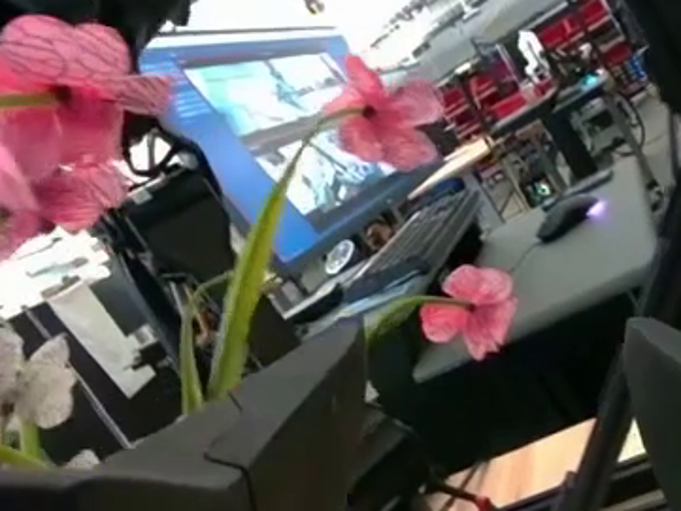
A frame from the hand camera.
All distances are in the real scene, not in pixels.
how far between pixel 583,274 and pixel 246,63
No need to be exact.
about 68 cm
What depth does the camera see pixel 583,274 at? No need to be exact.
about 75 cm
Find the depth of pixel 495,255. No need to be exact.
about 109 cm
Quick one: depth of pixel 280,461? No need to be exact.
about 7 cm
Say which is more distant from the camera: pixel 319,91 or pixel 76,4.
pixel 319,91
